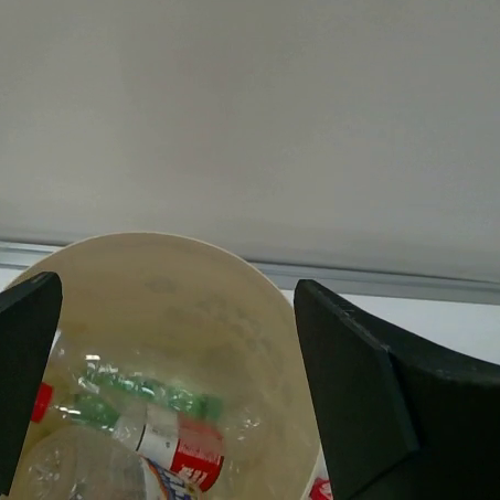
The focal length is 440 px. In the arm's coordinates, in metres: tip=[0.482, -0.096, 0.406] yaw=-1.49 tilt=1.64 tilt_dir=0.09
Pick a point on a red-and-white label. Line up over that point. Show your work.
Red-and-white label: at (185, 450)
Going straight down, the gripper lands at: (149, 475)
Offset right in the image ≈ 0.031 m
Offset up in the image ≈ 0.037 m
Image right, in the arm's axes = (cos(yaw), sin(yaw)) = (cos(-1.49), sin(-1.49)) = (0.081, -0.997)
Image up, in the arm's axes = (-sin(yaw), cos(yaw)) = (0.997, 0.081)
Move = offset right · image right + offset up · image up = 0.031 · (0.081, -0.997) + 0.037 · (0.997, 0.081) = (0.039, -0.028) m
Goal = tip + move = (0.482, -0.096) + (0.039, -0.028) = (0.521, -0.124) m
Distance to move = √(0.039² + (-0.028)²) = 0.048 m
Lined up to begin with (within 0.02 m)? 0.048 ≥ 0.02, so no
